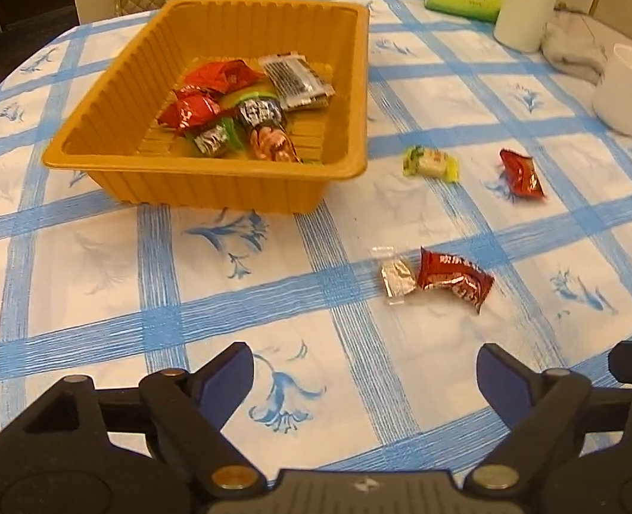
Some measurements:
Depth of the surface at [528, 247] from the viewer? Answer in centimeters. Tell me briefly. 30.2 centimeters from the camera.
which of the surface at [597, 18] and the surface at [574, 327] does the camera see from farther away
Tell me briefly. Probably the surface at [597, 18].
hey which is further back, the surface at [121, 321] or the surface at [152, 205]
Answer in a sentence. That would be the surface at [152, 205].
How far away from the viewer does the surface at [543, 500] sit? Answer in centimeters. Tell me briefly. Estimated at 5.0 centimeters.
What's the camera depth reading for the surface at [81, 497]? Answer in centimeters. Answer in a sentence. It's roughly 5.3 centimeters from the lens.
